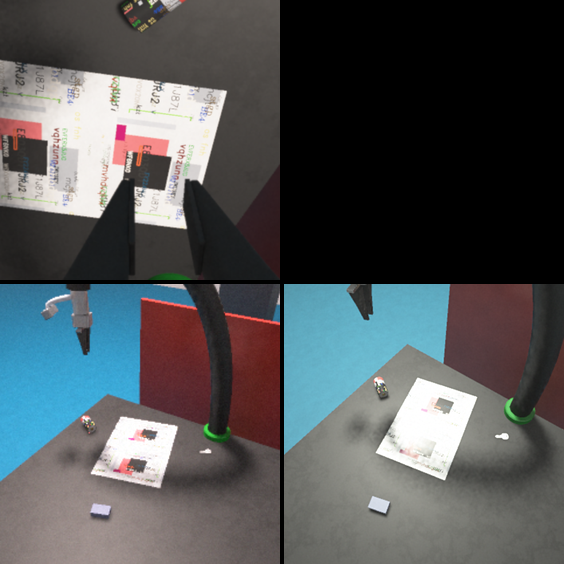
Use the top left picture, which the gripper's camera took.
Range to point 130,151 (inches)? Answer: Looks like 18.3 inches.
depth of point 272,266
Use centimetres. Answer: Its depth is about 88.9 centimetres.
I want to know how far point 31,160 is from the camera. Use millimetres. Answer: Approximately 476 millimetres.
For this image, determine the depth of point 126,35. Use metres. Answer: The camera is 0.390 metres from point 126,35.
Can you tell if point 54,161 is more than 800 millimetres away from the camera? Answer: No
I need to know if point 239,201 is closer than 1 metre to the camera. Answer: Yes
